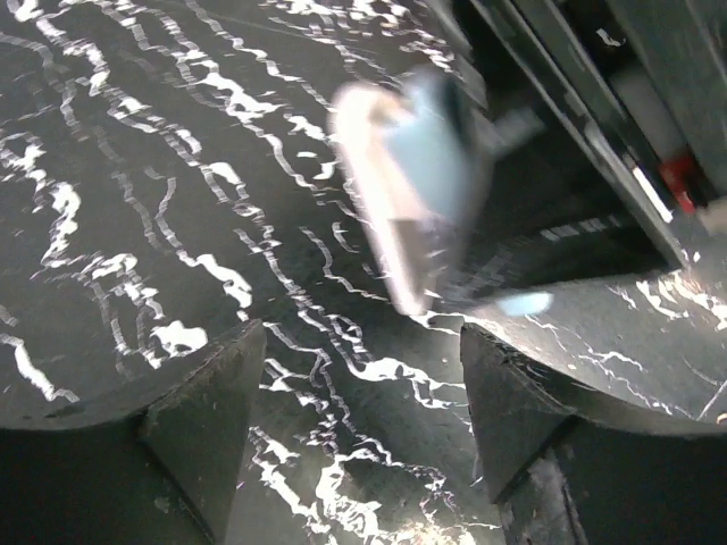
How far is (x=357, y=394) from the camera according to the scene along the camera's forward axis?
0.301 metres

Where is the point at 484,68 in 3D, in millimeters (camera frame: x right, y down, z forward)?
(25, -44, 93)

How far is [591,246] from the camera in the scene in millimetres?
124

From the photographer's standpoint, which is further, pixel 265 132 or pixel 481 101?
pixel 265 132

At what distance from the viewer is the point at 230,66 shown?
35.8cm

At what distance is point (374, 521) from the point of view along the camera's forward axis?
0.284 meters

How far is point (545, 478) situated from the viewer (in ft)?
0.268

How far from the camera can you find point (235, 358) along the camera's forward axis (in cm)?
11.9

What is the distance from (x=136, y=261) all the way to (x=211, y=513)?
0.884ft

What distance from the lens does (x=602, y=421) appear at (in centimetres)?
7.0

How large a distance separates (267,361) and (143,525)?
237 millimetres

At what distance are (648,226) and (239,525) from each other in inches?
11.50

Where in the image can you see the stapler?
(414, 182)

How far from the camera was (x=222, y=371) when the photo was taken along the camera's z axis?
10.8 cm

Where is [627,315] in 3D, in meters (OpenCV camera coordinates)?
(0.182, 0.027, 0.304)

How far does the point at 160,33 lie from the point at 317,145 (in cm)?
17.2

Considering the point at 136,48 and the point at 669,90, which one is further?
the point at 136,48

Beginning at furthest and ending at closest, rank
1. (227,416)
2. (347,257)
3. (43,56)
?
(43,56) > (347,257) > (227,416)
